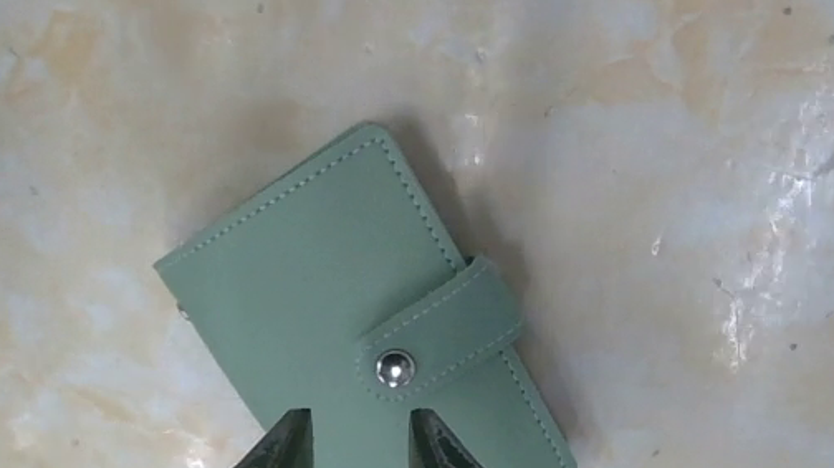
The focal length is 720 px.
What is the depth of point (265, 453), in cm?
11.4
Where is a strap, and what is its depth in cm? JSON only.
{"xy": [459, 326], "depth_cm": 16.8}
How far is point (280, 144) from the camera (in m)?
0.19
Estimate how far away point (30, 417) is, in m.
0.25
